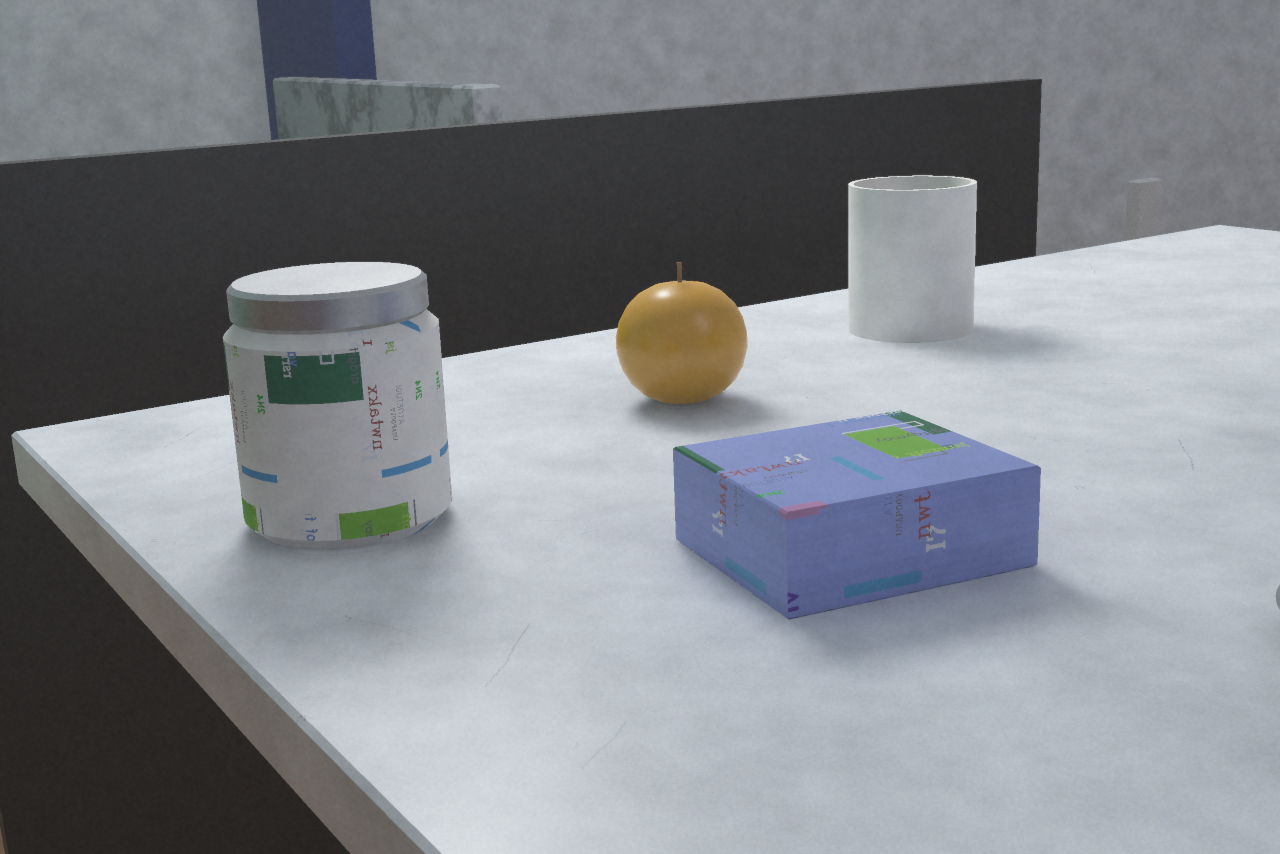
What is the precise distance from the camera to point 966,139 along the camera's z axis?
1375 millimetres

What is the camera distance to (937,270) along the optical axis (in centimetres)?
86.4

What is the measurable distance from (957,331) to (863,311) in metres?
0.057

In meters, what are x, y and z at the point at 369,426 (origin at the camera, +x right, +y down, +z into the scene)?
(-0.101, 0.000, 0.554)

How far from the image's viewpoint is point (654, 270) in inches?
47.74

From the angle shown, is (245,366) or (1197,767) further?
(245,366)

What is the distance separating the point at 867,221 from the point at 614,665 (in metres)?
0.476

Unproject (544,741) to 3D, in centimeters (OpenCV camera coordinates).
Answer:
(-2.7, 8.7, 41.2)

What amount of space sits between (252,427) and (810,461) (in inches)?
8.25

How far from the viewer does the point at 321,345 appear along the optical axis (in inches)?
21.36

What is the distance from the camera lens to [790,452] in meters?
0.540

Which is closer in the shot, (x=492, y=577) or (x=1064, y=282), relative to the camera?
(x=492, y=577)

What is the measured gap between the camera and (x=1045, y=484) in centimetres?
61.2

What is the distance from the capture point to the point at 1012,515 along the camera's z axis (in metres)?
0.514

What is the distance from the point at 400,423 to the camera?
0.561 metres

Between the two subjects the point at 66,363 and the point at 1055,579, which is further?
the point at 66,363

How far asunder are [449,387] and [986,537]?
380 mm
